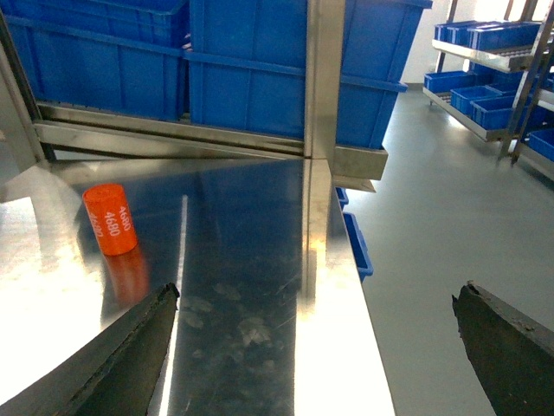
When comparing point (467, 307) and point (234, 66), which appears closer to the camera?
point (467, 307)

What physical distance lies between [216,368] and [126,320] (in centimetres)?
25.3

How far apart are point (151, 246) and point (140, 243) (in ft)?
0.06

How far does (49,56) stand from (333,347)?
2.840 ft

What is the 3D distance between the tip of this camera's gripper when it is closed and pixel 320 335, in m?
0.26

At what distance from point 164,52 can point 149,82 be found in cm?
8.3

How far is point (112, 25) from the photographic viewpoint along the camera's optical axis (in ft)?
2.43

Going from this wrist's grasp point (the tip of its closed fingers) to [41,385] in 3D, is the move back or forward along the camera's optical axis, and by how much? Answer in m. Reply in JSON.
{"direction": "back", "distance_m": 0.035}

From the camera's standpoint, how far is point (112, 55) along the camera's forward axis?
30.09 inches

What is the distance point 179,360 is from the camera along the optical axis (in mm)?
316

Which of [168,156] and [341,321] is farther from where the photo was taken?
[168,156]

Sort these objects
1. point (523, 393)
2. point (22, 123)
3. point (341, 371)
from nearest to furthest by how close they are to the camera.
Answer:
point (523, 393) < point (341, 371) < point (22, 123)

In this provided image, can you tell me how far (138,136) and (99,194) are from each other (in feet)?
1.18

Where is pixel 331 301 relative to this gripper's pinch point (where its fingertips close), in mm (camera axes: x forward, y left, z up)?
(283, -45, -71)

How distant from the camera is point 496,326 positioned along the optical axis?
81 millimetres

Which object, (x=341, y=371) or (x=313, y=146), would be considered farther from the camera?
(x=313, y=146)

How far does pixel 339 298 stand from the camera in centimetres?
38.7

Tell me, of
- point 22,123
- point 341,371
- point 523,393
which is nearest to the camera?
point 523,393

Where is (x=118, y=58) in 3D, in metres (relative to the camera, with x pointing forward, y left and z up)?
(0.769, 0.369, 0.352)

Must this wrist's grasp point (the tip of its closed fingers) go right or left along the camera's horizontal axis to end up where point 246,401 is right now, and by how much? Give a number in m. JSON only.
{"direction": "left", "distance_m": 0.040}

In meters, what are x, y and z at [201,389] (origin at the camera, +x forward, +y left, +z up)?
(0.293, 0.070, -0.147)

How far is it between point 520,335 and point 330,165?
69.1 centimetres

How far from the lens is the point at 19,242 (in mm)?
473

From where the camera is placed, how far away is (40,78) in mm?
798

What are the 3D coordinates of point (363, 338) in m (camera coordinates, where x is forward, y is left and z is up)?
(0.339, -0.079, -0.120)

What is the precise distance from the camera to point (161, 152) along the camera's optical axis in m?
0.75

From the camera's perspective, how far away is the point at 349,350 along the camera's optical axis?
32.7 cm
